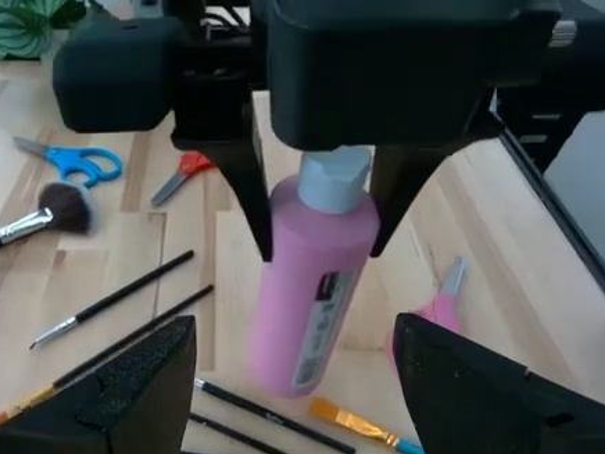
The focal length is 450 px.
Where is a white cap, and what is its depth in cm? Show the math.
Location: (333, 168)
Edges: (300, 179), (365, 179)
Size in pixels = 365 − 300 = 65 px
Physical size ≈ 2.5 cm
Distance = focal length × physical size ÷ size in pixels = 450 × 2.5 ÷ 65 = 17.3 cm
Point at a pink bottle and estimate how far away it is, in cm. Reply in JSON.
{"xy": [325, 215], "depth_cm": 18.4}
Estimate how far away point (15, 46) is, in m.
0.459
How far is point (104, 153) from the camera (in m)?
0.451
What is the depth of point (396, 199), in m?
0.189
